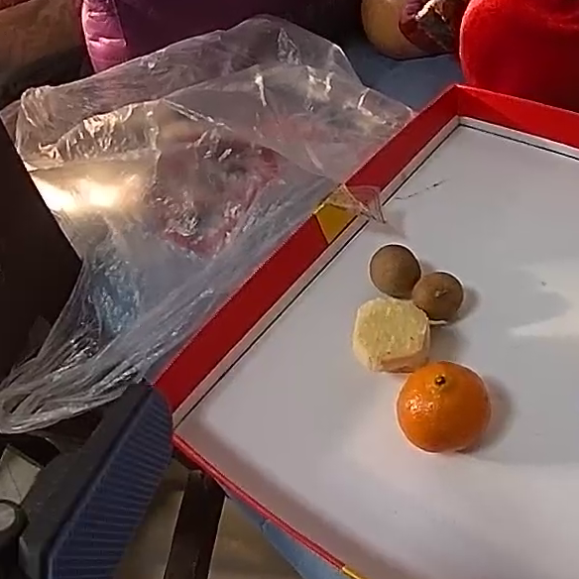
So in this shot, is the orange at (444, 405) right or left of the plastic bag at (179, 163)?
right
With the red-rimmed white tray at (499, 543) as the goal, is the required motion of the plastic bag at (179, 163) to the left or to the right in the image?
right
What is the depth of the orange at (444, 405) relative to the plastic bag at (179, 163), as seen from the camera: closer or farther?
closer
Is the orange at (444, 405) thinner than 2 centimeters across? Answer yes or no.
no
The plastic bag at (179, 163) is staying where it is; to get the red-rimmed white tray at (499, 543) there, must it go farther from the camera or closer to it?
farther
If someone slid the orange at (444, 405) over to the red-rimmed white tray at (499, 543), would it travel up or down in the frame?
down
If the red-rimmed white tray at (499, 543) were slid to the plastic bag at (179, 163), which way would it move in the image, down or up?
up
